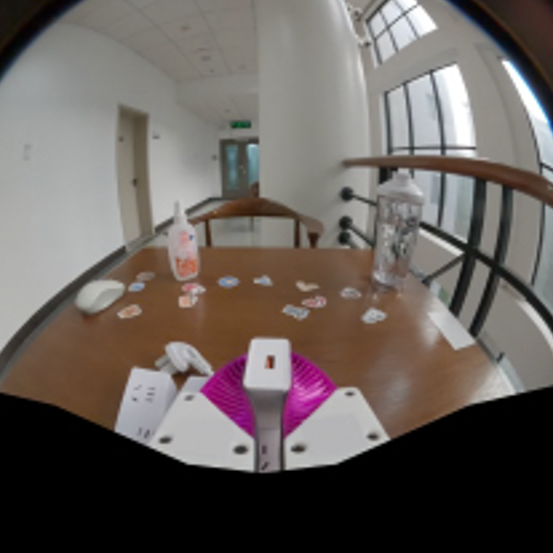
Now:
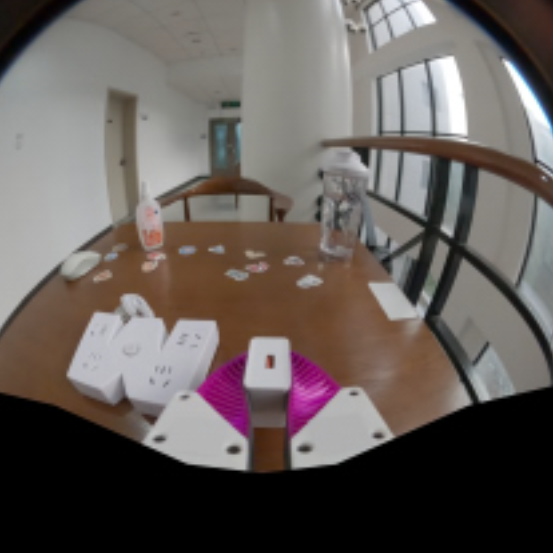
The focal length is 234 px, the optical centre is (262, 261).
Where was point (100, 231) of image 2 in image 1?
[111, 252]
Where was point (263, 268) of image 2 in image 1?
[321, 302]
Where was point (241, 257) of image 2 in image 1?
[293, 290]
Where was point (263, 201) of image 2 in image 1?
[288, 224]
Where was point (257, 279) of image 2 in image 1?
[319, 316]
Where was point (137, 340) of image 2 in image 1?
hidden
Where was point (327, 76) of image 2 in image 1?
[345, 93]
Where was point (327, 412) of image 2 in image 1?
on the gripper
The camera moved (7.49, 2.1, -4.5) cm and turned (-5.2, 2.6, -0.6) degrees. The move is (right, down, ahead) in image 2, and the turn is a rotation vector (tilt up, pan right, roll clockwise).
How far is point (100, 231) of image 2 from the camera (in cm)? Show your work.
Match in image 1: (111, 252)
Lens distortion: too large to triangulate
Estimated depth ≈ 249.5 cm
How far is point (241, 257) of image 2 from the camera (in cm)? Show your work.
Match in image 1: (293, 290)
Lens distortion: small
Corrected for the turn = (293, 290) rotated by (5.2, -2.6, 0.6) degrees = (282, 269)
Shift in x = 282 - 241 = 41 px
Pixels from centre = 282 - 262 = 20 px
Depth = (focal length · move right - pixels from centre · move ahead) / shift = (234 · 7.49 - 20 · (-4.5)) / 41 = (1752.66 - (-90)) / 41 = 1842.66 / 41 = 44.9 cm
